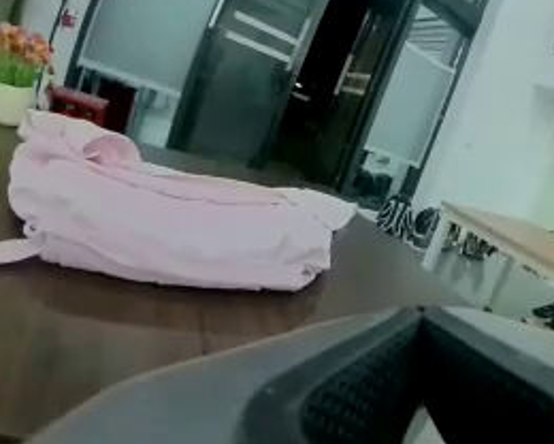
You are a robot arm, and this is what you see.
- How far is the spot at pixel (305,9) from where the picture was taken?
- 2.44 m
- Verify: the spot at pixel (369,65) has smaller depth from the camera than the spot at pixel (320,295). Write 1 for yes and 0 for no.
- 0
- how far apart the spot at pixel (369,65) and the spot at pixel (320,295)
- 3.06 m
